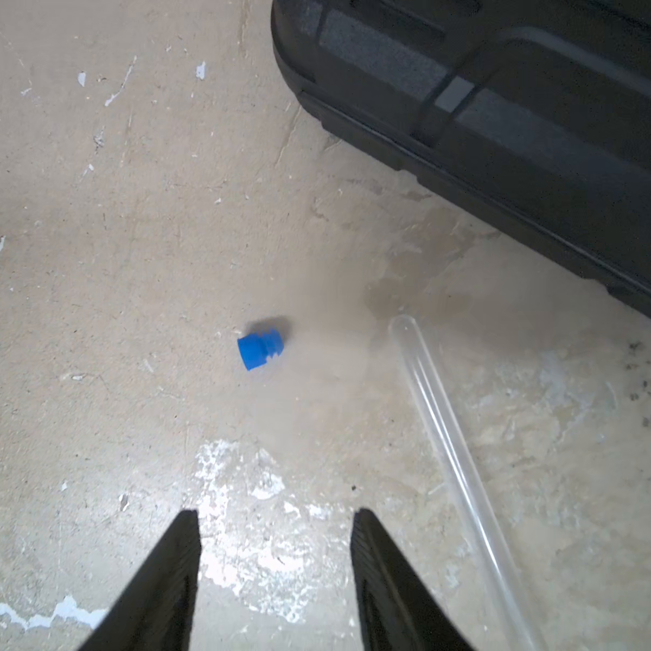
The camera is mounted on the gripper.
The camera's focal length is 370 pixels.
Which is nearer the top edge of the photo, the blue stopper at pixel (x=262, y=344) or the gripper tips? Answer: The blue stopper at pixel (x=262, y=344) is closer to the top edge than the gripper tips.
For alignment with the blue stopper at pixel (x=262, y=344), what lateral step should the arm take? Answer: Centering the tool tip on the blue stopper at pixel (x=262, y=344) calls for a sideways translation of 6 mm to the left.
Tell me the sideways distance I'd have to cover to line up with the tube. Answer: The left/right gap between the gripper fingers and the tube measures 71 mm to the right.
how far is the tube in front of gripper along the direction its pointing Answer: Measured along the approach axis, the fingertips are short of the tube by 86 mm.
